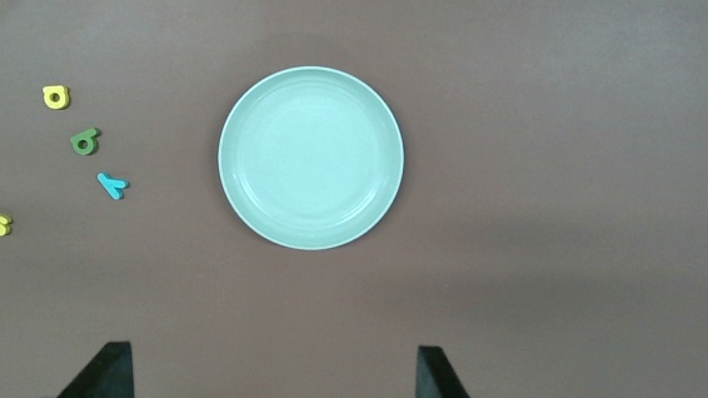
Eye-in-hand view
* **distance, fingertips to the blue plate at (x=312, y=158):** 15.1in
